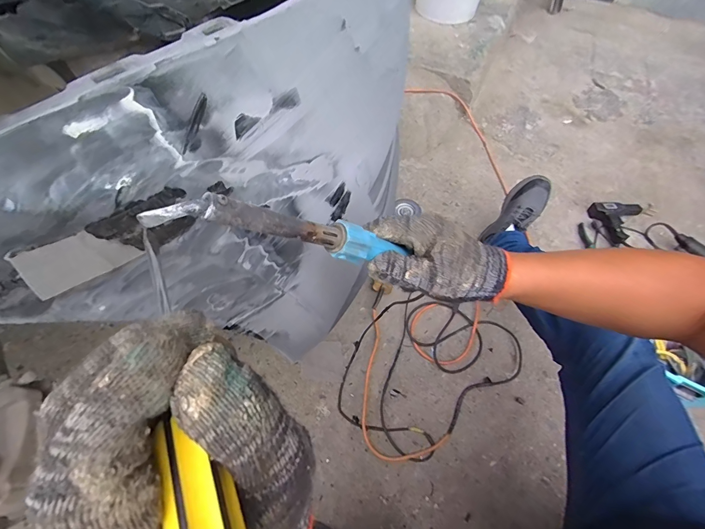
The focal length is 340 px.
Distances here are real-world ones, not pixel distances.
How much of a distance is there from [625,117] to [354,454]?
1659 millimetres

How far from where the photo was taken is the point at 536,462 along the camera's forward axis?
0.73 meters

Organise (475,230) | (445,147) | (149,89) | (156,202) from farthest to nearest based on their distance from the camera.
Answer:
(445,147), (475,230), (156,202), (149,89)

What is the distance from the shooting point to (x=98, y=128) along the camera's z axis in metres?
0.15

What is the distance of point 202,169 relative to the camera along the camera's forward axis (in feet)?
0.63

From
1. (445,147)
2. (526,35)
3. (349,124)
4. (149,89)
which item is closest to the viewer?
(149,89)

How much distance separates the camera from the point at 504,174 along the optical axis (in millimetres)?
1261

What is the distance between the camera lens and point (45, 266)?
0.15m

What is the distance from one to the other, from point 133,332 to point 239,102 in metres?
0.14

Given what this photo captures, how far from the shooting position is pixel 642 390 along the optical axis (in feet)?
1.62

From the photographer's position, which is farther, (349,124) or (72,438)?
(349,124)

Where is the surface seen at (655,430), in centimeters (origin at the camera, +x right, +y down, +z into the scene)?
(40.9, 22.4, 46.4)

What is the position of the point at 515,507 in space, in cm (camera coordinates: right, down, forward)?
(32.5, 48.5, 68.5)

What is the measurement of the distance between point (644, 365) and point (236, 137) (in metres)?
0.63

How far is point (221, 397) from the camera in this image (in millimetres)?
105

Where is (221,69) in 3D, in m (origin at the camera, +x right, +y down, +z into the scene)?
(-0.068, -0.101, 0.178)

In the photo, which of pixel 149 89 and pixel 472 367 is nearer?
pixel 149 89

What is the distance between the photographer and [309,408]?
2.535 feet

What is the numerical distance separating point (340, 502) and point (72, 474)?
73.7 cm

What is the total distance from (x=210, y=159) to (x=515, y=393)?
84.9cm

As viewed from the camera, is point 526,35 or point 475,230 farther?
point 526,35

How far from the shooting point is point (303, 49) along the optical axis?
0.707 ft
